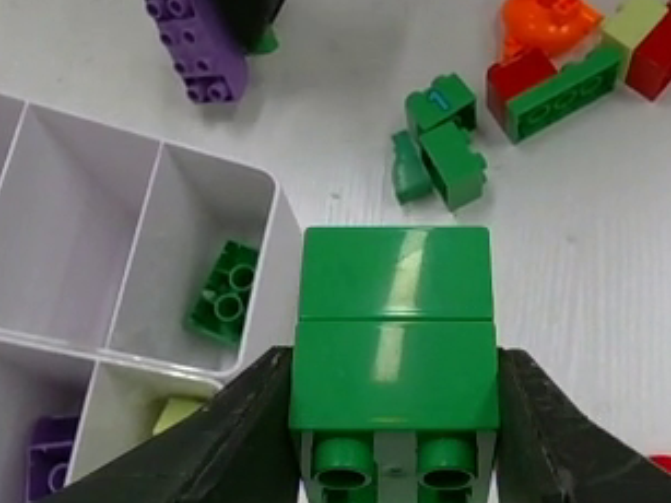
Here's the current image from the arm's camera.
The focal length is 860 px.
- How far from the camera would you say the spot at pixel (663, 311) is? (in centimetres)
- 40.4 cm
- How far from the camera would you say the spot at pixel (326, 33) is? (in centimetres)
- 49.0 cm
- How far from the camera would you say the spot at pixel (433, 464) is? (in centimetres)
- 12.4 cm
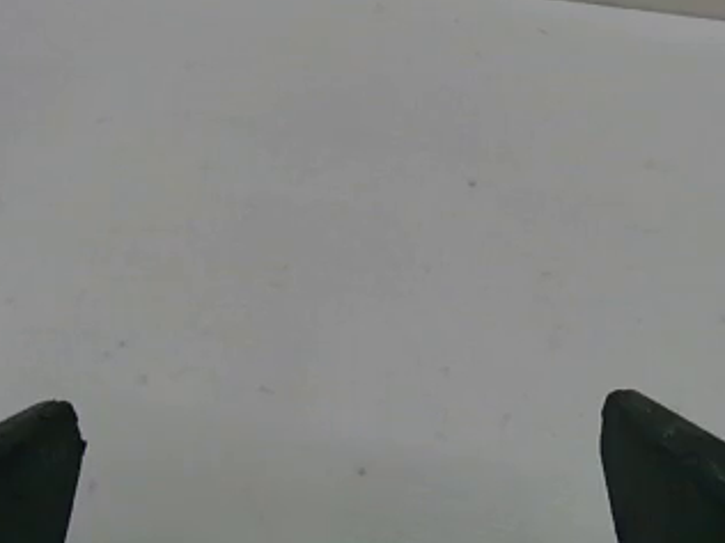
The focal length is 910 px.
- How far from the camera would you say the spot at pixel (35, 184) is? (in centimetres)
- 39.1 cm
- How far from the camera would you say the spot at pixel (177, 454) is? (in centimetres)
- 29.7 cm
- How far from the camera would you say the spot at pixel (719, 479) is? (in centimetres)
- 10.0 cm
